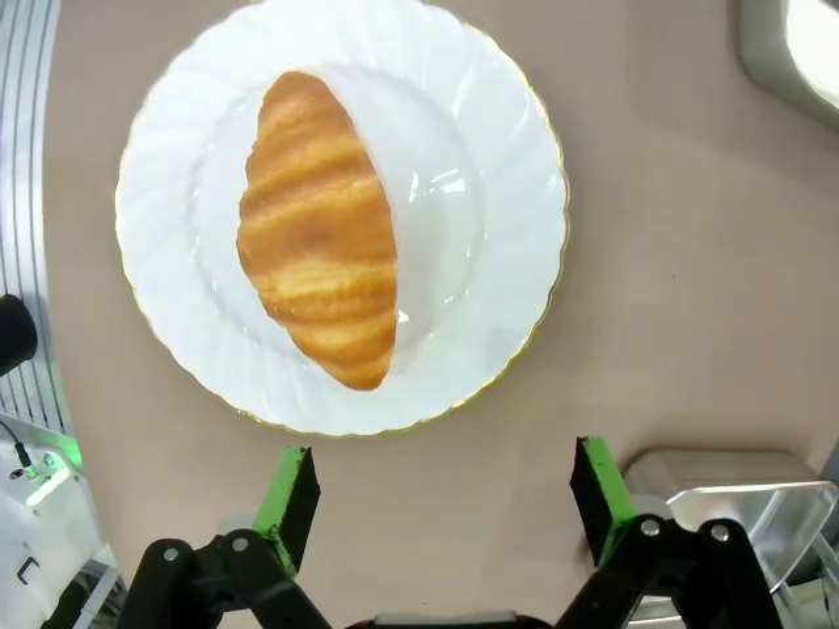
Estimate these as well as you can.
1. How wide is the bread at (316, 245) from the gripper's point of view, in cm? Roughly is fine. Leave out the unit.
7
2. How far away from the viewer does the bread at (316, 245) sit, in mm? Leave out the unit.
181
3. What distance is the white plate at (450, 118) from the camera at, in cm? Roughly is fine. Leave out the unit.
20
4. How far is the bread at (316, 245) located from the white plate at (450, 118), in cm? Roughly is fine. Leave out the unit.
8
